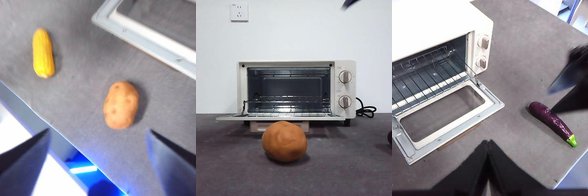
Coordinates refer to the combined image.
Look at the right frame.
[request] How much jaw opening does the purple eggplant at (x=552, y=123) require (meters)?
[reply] 0.039 m
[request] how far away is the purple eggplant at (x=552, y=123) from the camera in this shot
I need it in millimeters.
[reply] 629 mm
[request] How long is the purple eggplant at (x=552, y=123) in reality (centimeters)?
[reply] 15.8 cm
